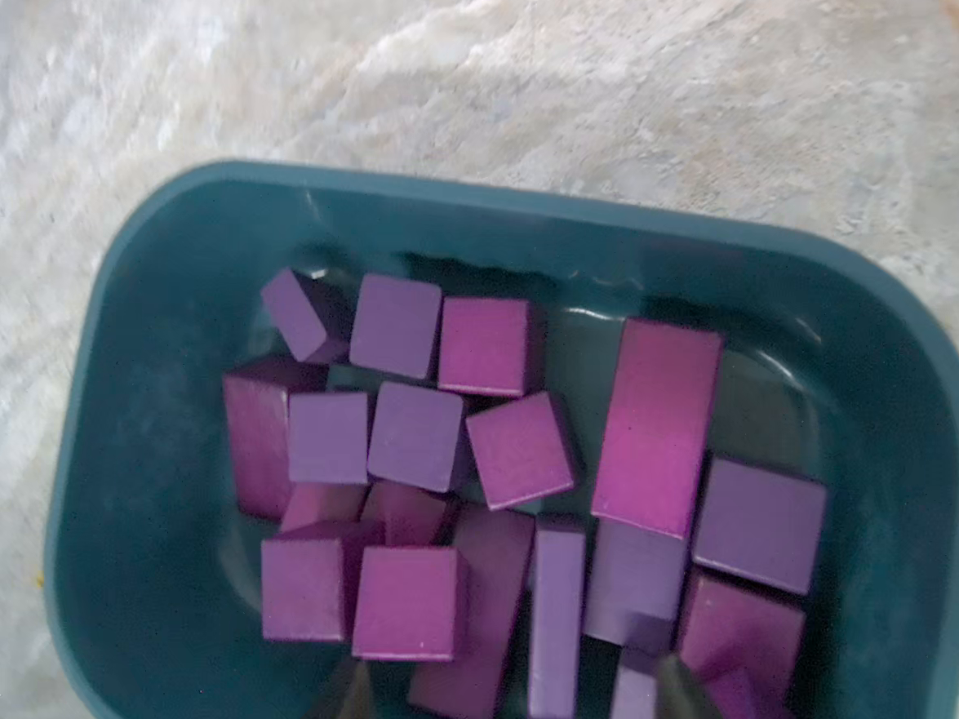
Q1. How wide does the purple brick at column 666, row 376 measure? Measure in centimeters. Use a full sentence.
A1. The estimated width of the purple brick at column 666, row 376 is 2.6 cm.

